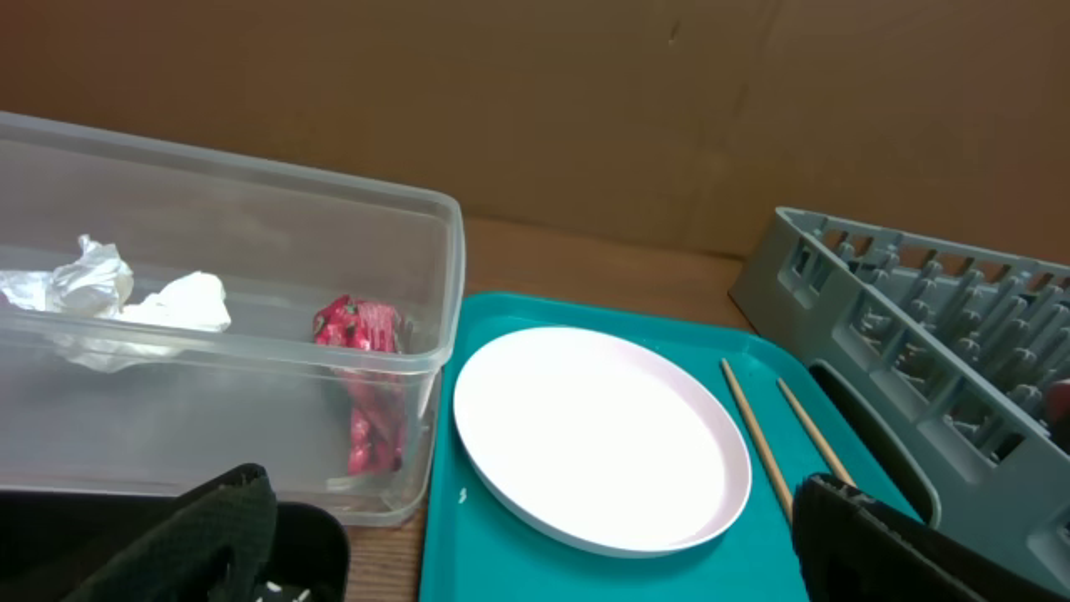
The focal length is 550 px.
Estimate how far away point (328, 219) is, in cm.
35.9
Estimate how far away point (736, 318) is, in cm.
54.6
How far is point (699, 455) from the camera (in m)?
0.35
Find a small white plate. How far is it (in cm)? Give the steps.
Position in the image: (604, 440)
Opposite edges: (460, 373), (740, 513)
Span in pixels = √((740 − 460)² + (513 − 373)²) = 313 px
Real span ≈ 18.1 cm
Depth = focal length × real span ÷ span in pixels = 550 × 18.1 ÷ 313 = 31.8 cm
